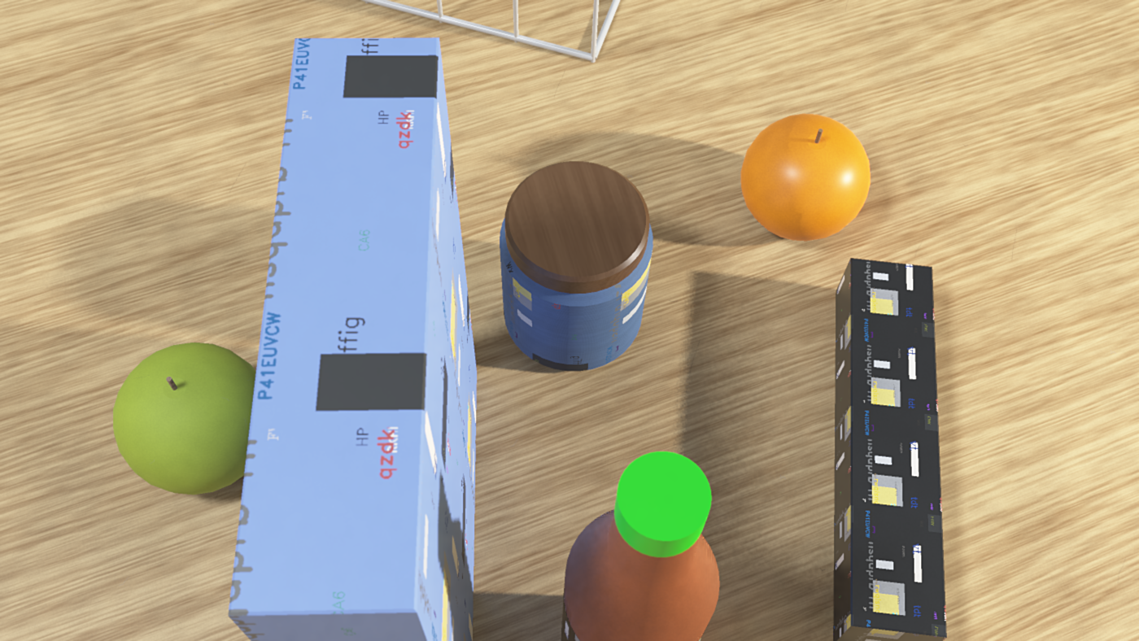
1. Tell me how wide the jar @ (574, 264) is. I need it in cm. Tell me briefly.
About 7.4 cm across.
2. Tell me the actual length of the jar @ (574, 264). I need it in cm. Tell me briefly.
11.5 cm, roughly.
